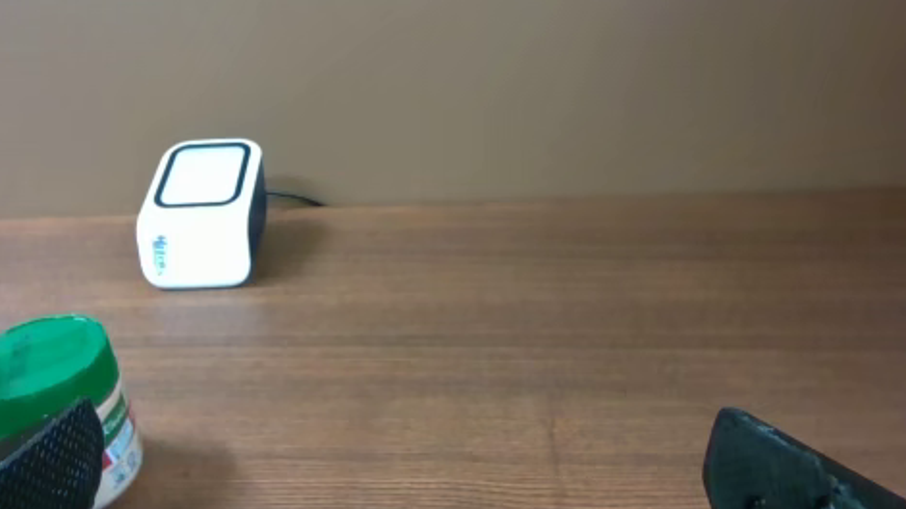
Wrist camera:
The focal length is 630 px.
From the tips of the fingers, how far forward along the approach axis is the scanner? In cm, please. Answer: 37.4 cm
am i left of the scanner
(Y/N) Answer: N
